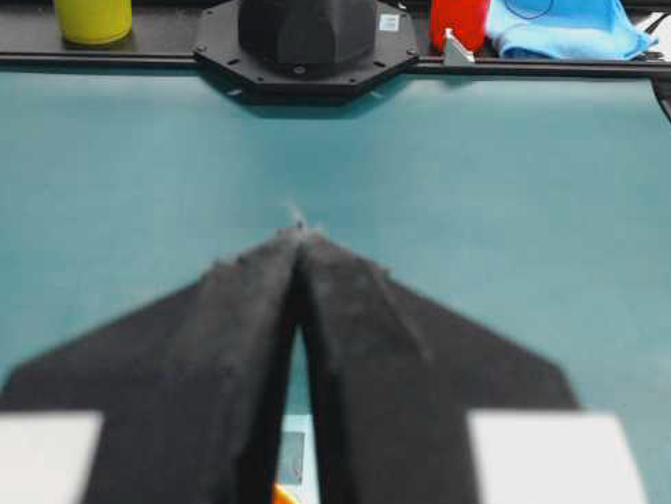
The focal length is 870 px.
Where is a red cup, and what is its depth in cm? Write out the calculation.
Position in the image: (461, 7)
Edges: (431, 9), (487, 11)
Apparent span = sqrt((487 - 431)**2 + (11 - 9)**2) = 56 px
Actual span ~ 5.6 cm
Depth = focal length * actual span / apparent span = 870 * 5.6 / 56 = 87.0 cm
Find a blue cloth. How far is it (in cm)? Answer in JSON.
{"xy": [555, 14], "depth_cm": 93.2}
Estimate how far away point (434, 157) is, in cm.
72.2
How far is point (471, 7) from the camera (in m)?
0.868
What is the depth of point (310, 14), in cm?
74.8
